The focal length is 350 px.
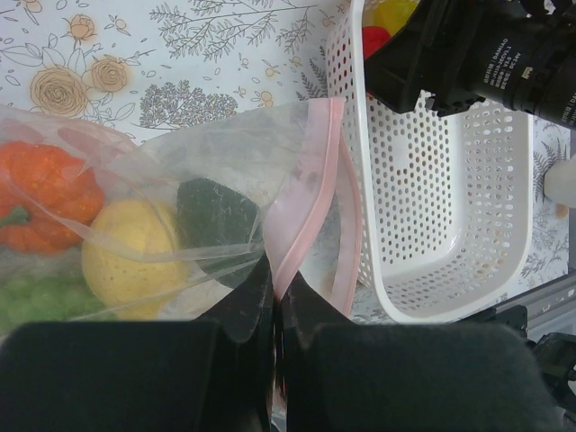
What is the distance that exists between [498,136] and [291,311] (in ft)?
1.456

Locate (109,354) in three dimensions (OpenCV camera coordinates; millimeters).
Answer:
(-15, 12, 31)

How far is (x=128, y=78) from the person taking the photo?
0.298m

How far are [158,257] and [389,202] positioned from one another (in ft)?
0.899

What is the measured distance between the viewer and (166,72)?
310 millimetres

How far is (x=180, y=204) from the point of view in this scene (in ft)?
0.994

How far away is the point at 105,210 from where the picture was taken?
273mm

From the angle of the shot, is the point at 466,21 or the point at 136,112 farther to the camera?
the point at 136,112

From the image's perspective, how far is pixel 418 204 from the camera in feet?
1.463

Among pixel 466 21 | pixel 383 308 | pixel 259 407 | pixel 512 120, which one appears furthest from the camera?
pixel 512 120

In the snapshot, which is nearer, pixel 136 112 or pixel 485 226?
pixel 136 112

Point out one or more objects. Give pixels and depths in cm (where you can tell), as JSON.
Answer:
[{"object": "yellow fruit", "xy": [126, 256], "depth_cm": 26.9}, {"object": "dark avocado", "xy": [216, 216], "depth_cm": 31.3}, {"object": "pink zipper", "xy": [322, 205]}, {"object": "orange fruit", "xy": [45, 193], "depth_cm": 25.5}]

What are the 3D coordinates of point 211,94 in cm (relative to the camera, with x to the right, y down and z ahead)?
(-6.4, -11.6, 32.9)

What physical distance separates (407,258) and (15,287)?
40.4 centimetres

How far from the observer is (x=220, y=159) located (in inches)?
12.73

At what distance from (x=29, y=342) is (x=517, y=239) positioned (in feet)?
1.635

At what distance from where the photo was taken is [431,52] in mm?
259

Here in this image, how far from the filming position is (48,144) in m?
0.266
